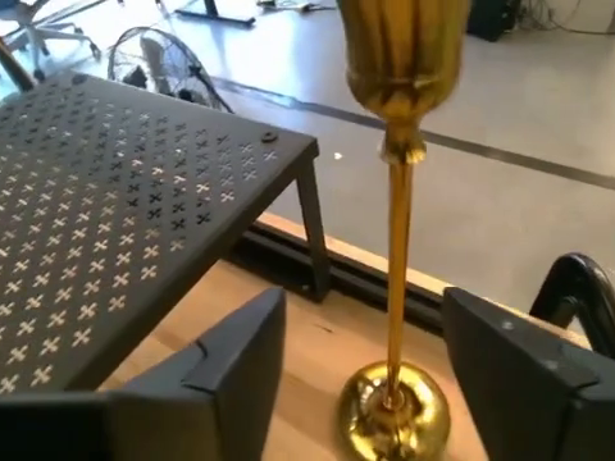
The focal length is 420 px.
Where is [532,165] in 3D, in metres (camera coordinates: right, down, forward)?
(0.856, -0.246, 1.522)

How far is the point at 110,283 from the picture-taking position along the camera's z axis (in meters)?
0.163

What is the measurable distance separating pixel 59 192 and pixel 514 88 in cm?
211.1

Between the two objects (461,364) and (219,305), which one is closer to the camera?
(461,364)

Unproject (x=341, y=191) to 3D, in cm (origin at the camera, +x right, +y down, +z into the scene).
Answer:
(13.5, -15.2, 161.0)

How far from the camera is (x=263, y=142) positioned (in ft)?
0.699

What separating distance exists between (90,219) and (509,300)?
121.0 centimetres

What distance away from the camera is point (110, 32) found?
10.022 ft

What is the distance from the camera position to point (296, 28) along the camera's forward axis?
8.866 ft

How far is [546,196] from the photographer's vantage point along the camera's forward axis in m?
1.410

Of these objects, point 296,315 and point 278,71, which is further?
point 278,71

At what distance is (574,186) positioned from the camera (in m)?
1.419

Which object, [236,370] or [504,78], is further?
[504,78]

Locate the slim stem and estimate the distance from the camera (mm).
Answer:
[400, 258], 120 mm

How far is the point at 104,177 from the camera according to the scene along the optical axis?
0.210 metres

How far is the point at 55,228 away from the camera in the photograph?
189 millimetres

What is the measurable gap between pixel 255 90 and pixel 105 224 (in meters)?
2.179

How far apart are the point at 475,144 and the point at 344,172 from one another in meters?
0.555
